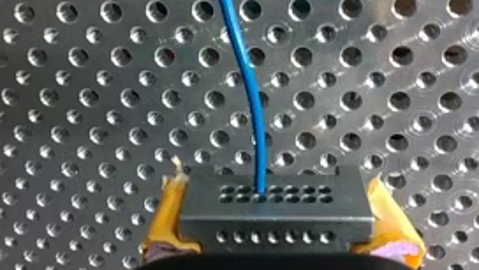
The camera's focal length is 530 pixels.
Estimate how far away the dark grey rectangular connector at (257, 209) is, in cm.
12.1
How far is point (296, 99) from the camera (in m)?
0.232
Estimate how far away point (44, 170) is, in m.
0.272
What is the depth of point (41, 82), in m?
0.247
